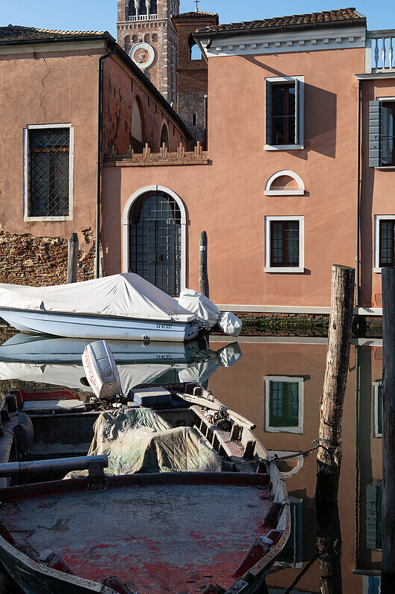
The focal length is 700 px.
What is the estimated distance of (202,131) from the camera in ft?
107

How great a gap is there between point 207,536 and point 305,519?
1.70 m

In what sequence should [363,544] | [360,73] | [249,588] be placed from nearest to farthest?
[249,588], [363,544], [360,73]

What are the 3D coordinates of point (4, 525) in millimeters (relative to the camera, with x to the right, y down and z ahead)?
(-1071, 1260, 3920)

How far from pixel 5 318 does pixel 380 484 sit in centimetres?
1057

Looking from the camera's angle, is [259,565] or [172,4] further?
[172,4]

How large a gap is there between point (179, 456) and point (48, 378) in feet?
19.3

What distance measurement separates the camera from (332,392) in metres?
5.47

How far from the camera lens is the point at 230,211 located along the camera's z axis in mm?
17127

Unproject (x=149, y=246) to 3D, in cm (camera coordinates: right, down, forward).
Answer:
(-123, -128, 1779)

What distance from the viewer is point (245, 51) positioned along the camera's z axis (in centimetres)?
1672

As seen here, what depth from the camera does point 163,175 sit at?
1745 cm

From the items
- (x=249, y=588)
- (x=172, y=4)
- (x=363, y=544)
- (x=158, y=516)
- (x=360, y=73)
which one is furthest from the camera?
(x=172, y=4)

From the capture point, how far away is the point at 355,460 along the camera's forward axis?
6931 mm

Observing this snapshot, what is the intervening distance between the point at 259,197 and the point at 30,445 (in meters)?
11.7

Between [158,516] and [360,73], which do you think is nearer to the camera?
[158,516]

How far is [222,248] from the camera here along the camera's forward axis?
1727 centimetres

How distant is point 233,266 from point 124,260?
2721mm

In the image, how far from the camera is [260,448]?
5163 mm

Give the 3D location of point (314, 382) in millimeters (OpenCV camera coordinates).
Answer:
(1687, 1239, 10284)

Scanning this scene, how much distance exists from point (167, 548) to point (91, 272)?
1432 cm

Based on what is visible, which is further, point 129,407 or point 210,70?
point 210,70

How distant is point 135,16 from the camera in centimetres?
6462
